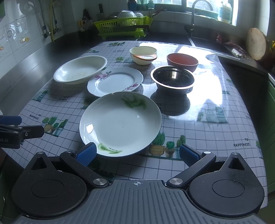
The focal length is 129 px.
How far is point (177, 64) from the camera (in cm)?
38.0
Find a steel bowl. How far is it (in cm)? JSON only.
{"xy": [173, 78], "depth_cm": 38.2}
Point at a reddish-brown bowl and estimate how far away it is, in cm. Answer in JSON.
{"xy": [182, 61], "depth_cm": 45.1}
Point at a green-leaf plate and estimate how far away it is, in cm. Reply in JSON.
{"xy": [120, 122], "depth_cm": 29.3}
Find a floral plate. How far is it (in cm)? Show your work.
Location: (115, 81)
Edge pixels: (86, 86), (142, 75)
Size in the image = sqrt((142 - 86)**2 + (86 - 75)**2) = 57 px
Actual size ~ 18.1 cm
Depth = focal length * actual size / size in the image = 129 * 18.1 / 57 = 41.0 cm
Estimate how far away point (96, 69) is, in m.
0.49
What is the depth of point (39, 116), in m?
0.33
